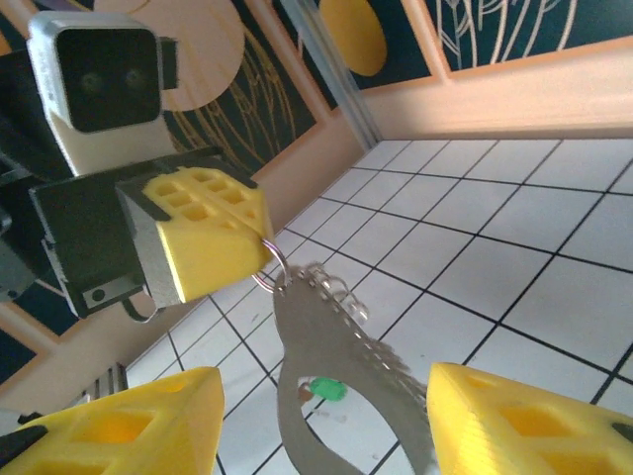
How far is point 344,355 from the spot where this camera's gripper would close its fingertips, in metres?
0.07

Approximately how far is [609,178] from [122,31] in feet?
1.64

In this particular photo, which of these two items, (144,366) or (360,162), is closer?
(144,366)

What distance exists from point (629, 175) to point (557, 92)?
0.16 meters

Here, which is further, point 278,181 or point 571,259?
point 278,181

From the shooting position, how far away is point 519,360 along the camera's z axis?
340mm

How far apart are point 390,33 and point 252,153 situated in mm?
343

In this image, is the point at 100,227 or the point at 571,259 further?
the point at 571,259

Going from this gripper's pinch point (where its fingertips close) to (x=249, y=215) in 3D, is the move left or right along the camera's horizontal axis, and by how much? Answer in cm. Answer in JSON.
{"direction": "left", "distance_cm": 2.9}

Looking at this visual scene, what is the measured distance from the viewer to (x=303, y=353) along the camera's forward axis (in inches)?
5.95

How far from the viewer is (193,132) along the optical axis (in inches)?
29.21

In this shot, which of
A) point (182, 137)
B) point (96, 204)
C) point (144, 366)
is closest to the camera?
point (96, 204)

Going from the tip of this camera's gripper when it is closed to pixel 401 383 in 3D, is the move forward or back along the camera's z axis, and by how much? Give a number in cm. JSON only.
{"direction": "forward", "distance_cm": 6.6}

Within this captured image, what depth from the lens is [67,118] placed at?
16.1 cm

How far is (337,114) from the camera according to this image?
2.884 feet

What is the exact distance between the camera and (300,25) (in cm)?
78.6

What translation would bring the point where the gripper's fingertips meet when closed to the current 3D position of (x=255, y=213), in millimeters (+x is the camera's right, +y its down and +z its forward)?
(-26, -46, 64)

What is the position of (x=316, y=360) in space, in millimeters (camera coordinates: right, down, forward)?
(0, 46, 152)

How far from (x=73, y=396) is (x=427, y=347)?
0.69 m

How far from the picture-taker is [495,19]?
0.52m

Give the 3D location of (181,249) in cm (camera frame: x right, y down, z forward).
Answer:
(-5.0, 0.3, 14.4)

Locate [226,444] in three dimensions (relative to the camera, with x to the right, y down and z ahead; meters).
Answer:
(-0.103, 0.234, 0.447)

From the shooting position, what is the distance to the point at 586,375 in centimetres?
30.4

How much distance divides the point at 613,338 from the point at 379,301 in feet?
0.79

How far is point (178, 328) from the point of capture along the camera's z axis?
726mm

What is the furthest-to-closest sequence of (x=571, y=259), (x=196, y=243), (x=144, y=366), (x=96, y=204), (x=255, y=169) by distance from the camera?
1. (x=255, y=169)
2. (x=144, y=366)
3. (x=571, y=259)
4. (x=96, y=204)
5. (x=196, y=243)

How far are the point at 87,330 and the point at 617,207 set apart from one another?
0.83 m
